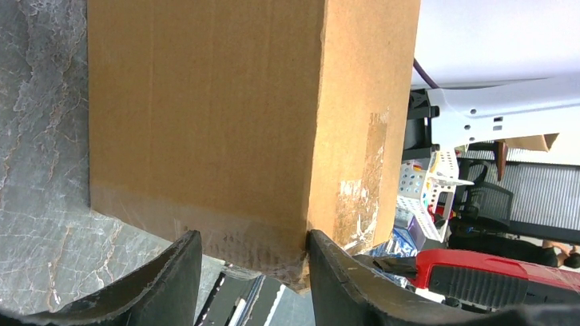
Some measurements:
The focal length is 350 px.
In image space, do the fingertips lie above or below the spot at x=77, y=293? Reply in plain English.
In the image, the fingertips are above the spot at x=77, y=293.
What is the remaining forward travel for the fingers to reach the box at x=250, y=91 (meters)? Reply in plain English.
The gripper's remaining advance to be level with the box at x=250, y=91 is 0.049 meters.
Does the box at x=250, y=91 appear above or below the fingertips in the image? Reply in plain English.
The box at x=250, y=91 appears above the fingertips in the image.
